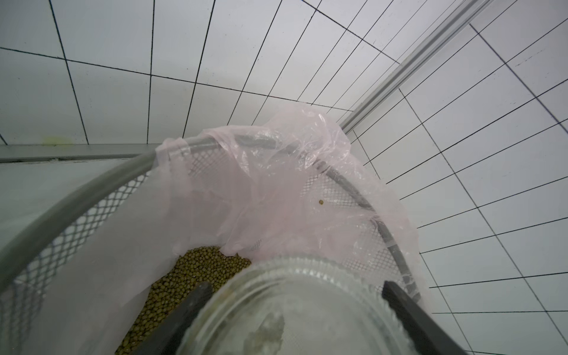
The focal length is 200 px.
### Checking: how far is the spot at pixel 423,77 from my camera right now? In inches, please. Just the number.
18.8

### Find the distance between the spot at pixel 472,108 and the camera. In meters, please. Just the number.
0.418

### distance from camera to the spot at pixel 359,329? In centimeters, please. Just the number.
6.2

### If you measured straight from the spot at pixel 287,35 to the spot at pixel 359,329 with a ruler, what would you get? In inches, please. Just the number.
13.7

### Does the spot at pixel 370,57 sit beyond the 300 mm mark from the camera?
yes

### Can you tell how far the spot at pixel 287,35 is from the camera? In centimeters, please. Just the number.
30.5

